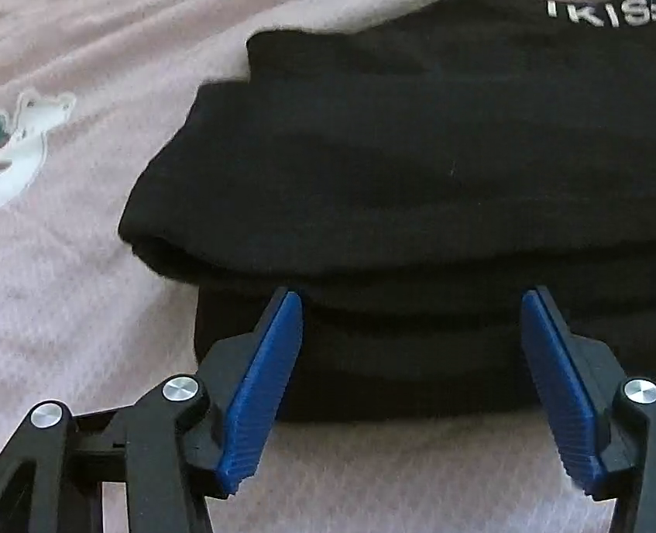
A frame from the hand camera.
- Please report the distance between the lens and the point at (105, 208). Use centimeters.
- Around 20.6 centimeters.
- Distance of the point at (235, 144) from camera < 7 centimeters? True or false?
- false
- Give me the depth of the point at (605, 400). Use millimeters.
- 71 millimeters.
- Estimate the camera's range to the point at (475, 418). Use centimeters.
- Maybe 13.7 centimeters.
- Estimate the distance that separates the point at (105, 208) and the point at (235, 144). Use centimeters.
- Estimated: 10.1 centimeters.
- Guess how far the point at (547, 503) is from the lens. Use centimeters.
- Somewhere near 11.8 centimeters.
